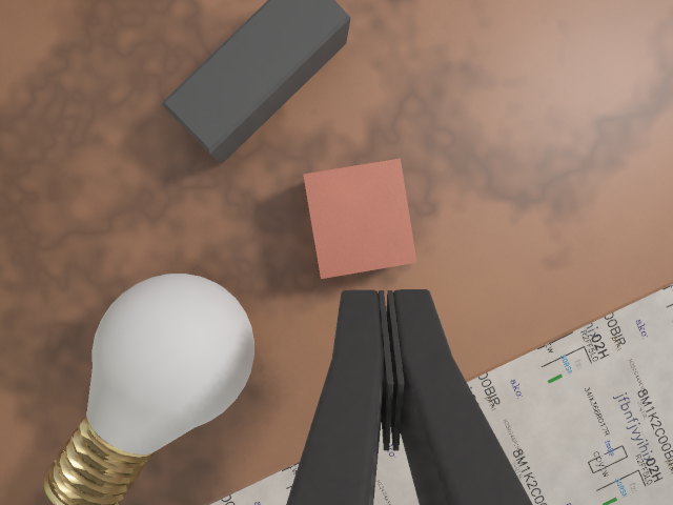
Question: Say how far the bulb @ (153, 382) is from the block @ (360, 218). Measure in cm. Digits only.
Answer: 8.1

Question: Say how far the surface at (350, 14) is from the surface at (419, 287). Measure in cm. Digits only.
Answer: 10.6

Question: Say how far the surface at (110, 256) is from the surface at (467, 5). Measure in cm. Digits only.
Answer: 16.3

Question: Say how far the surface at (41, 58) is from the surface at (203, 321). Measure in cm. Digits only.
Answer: 11.9

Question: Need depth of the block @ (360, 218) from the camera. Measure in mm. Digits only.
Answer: 172

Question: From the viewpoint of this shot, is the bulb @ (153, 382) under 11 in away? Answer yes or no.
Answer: Yes

